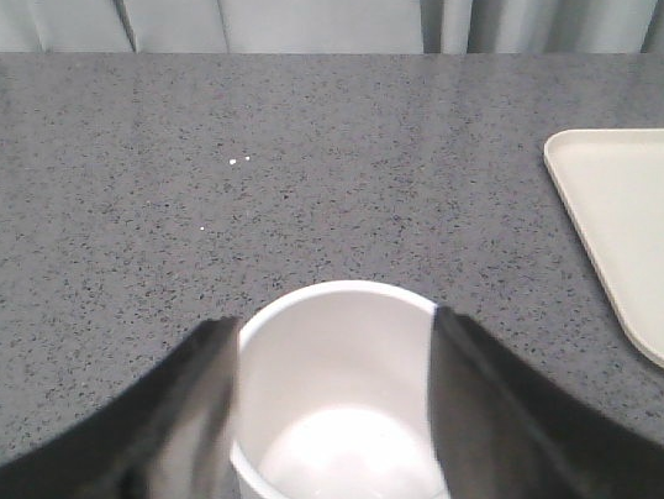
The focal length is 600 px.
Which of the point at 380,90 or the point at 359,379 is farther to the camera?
the point at 380,90

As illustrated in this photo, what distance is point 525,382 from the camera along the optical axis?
0.090m

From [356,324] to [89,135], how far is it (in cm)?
31.8

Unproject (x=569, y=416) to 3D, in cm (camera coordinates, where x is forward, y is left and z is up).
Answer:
(8.1, -3.1, -2.2)

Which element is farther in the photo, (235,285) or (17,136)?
(17,136)

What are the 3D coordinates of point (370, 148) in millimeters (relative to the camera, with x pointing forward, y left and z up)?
(459, -30, 77)

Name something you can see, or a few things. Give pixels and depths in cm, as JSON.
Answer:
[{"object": "plate", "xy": [658, 236], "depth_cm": 38.6}, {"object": "mug", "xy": [342, 421], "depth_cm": 29.2}]

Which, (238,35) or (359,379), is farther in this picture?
(238,35)

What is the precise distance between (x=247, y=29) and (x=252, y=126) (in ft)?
0.469

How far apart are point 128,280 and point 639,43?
530mm

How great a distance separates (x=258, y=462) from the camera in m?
0.269

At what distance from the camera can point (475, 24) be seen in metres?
0.589

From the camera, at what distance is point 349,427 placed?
29.2 centimetres

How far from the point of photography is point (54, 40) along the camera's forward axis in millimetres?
561

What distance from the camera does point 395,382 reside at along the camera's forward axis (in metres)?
0.267

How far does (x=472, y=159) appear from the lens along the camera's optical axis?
0.449 meters

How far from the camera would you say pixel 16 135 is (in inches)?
18.43

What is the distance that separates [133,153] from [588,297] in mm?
327
